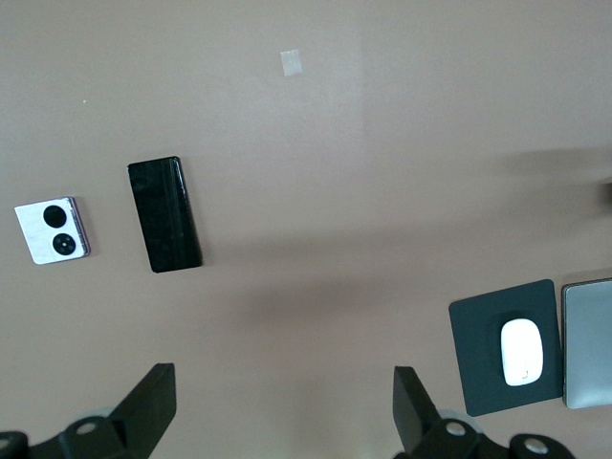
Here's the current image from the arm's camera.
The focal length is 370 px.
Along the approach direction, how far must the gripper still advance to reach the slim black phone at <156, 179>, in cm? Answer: about 34.7 centimetres
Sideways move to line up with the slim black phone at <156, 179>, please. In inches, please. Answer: 7.8 inches to the left
